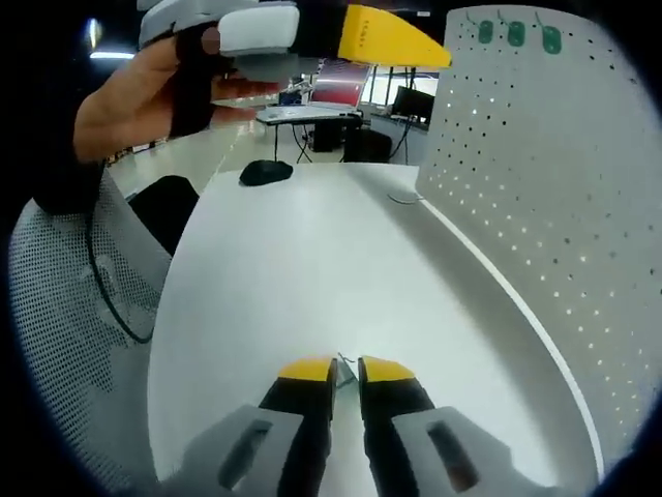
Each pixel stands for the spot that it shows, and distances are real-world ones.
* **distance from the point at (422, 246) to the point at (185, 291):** 27cm.
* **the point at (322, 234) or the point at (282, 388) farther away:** The point at (322, 234).
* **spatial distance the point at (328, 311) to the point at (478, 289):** 17cm.
